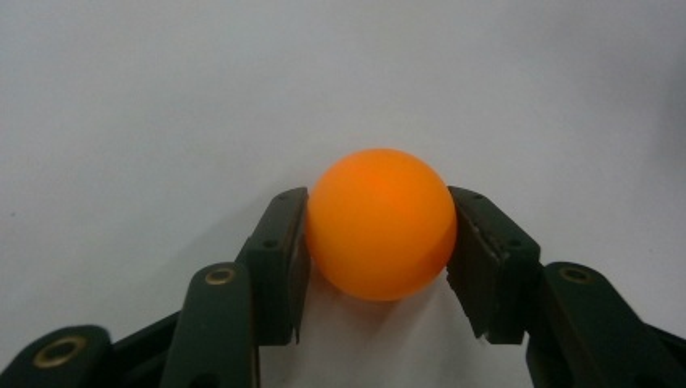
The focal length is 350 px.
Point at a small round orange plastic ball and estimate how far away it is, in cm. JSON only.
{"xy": [382, 219], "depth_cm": 7.3}
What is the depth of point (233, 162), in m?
0.125
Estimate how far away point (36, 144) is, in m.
0.115
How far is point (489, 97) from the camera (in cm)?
16.5
